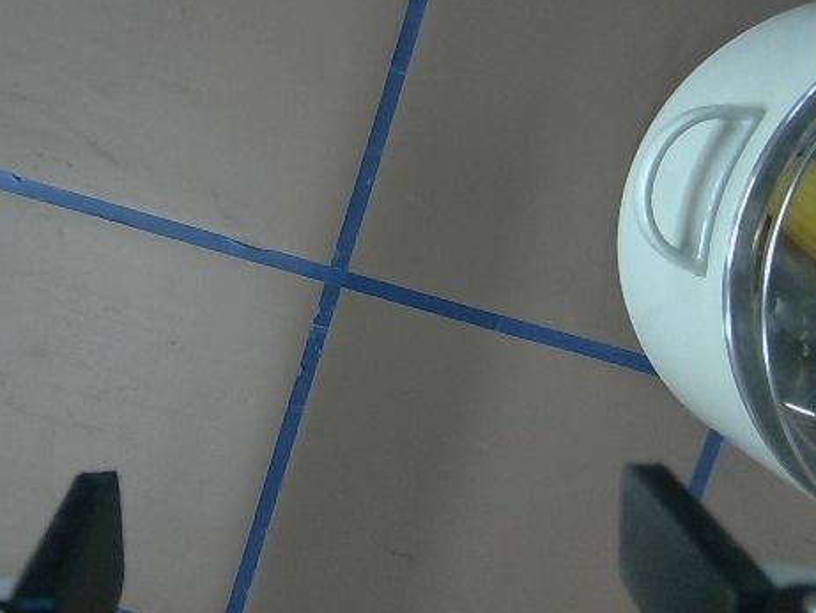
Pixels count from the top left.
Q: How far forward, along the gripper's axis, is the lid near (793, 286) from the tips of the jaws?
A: 0.260m along the approach axis.
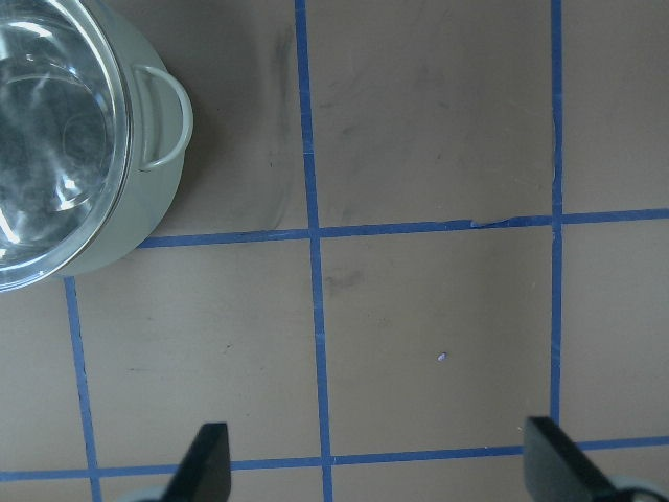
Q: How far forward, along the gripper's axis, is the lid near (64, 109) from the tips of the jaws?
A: 0.272m along the approach axis.
